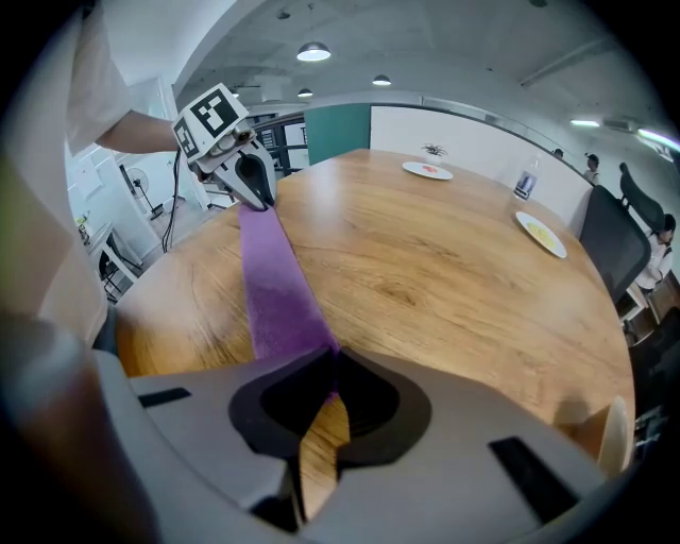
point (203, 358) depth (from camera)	10.8 centimetres
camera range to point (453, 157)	49.9 centimetres
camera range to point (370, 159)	50.2 centimetres
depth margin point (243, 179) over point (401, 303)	7.1 centimetres
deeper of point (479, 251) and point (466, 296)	point (479, 251)
